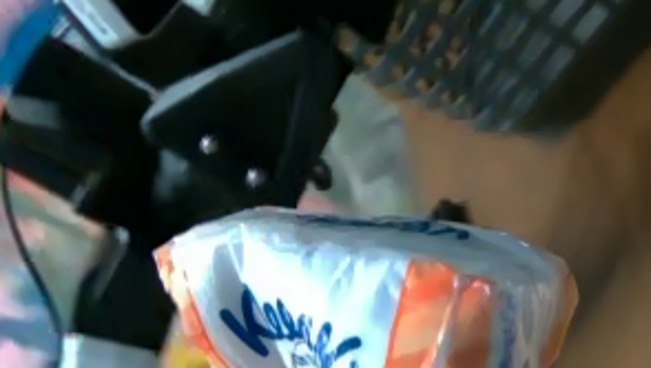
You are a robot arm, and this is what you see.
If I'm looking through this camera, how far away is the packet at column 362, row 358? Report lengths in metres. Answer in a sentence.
From the lens, the packet at column 362, row 358 is about 0.078 m away.

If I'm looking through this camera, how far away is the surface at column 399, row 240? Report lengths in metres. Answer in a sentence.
From the lens, the surface at column 399, row 240 is about 0.088 m away.

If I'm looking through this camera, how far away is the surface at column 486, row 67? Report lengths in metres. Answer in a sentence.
From the lens, the surface at column 486, row 67 is about 0.508 m away.

